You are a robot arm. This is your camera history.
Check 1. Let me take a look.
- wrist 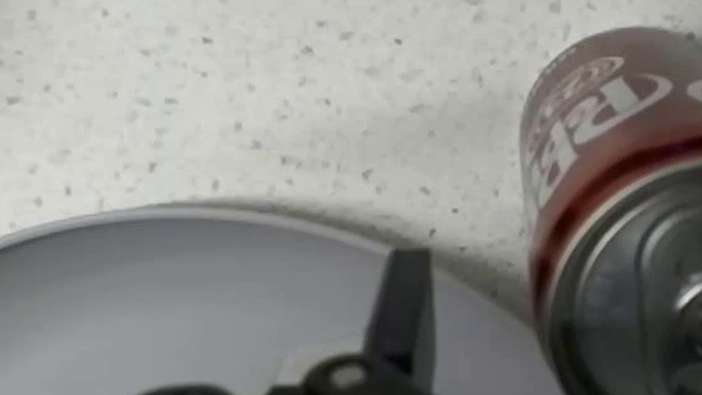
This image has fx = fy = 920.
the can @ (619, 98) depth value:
16.2 centimeters
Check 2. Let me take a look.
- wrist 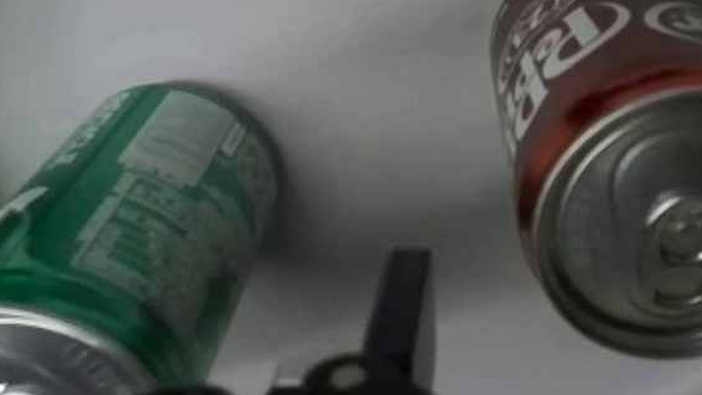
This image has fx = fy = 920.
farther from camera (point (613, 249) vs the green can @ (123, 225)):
the green can @ (123, 225)
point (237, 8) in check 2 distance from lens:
25.4 centimeters
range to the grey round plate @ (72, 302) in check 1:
26.5 centimeters
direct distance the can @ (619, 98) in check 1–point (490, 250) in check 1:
9.3 centimeters
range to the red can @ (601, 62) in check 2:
16.1 centimeters
